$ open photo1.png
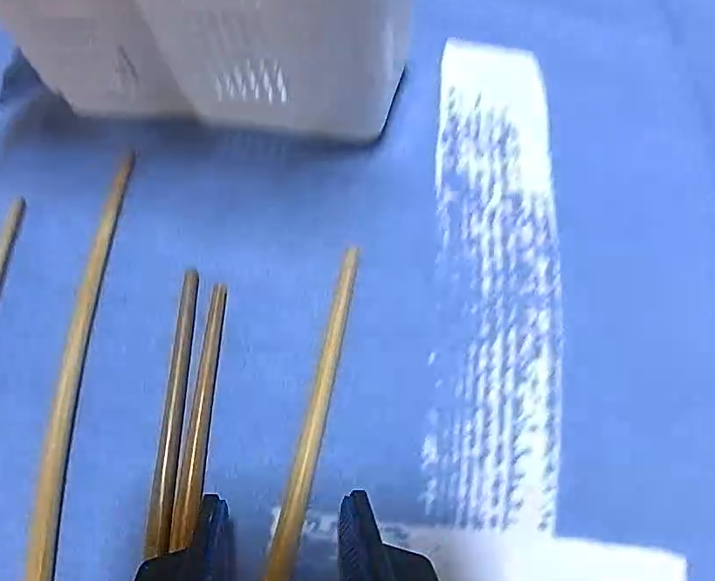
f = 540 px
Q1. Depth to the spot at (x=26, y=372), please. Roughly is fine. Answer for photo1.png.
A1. About 15 centimetres.

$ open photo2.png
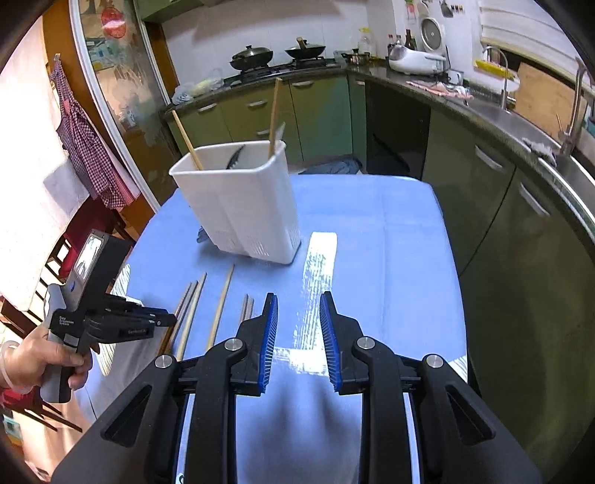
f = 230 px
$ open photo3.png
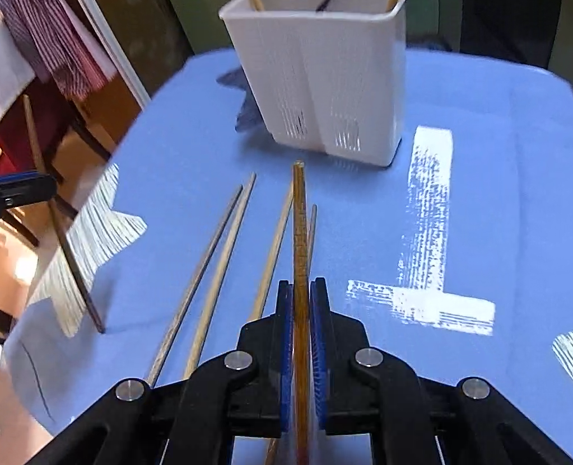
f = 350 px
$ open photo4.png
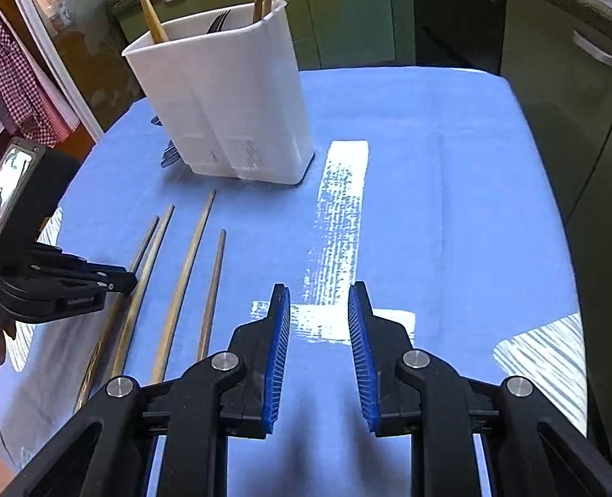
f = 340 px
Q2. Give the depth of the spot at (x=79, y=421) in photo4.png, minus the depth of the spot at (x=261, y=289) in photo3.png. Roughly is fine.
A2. -23 centimetres.

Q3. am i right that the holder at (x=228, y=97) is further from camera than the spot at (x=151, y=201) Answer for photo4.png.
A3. No.

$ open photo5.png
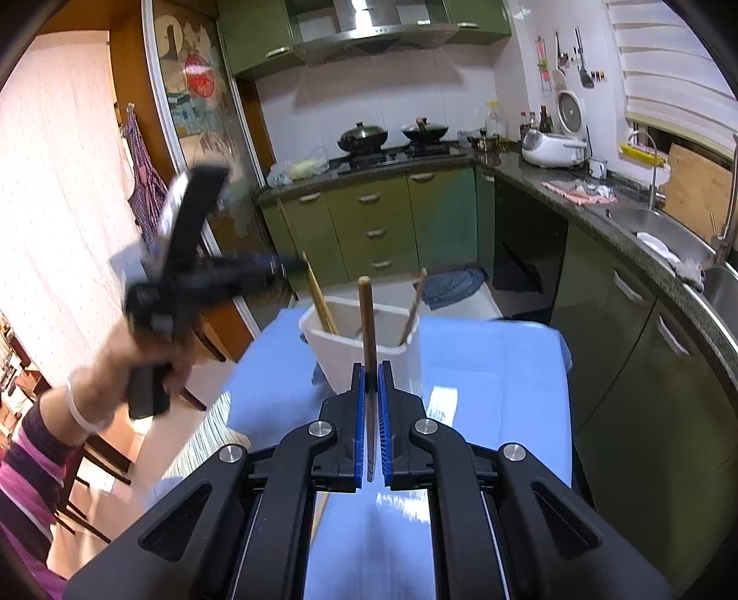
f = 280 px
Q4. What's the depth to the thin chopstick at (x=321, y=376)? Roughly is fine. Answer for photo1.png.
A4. About 15 centimetres.

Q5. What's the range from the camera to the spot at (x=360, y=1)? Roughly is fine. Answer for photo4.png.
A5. About 130 centimetres.

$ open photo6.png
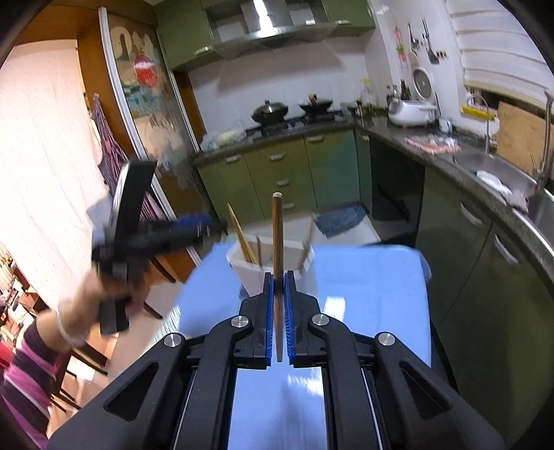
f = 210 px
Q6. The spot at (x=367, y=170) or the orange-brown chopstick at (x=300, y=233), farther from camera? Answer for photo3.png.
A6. The spot at (x=367, y=170).

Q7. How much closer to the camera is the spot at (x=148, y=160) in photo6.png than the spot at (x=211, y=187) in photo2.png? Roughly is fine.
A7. 6 centimetres.

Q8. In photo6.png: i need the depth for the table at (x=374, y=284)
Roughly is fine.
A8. About 42 centimetres.

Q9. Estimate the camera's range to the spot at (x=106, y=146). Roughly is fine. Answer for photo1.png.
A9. About 19 centimetres.

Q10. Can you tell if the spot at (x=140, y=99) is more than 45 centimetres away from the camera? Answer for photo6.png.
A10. Yes.

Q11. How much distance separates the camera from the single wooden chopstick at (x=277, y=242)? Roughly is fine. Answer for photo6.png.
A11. About 12 centimetres.

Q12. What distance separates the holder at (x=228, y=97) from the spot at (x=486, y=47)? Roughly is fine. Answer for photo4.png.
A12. About 89 centimetres.

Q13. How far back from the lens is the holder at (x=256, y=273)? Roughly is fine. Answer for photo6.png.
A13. About 34 centimetres.

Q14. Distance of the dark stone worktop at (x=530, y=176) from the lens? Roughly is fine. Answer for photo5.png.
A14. About 96 centimetres.

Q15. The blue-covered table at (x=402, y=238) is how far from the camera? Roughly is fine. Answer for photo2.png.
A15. About 32 centimetres.

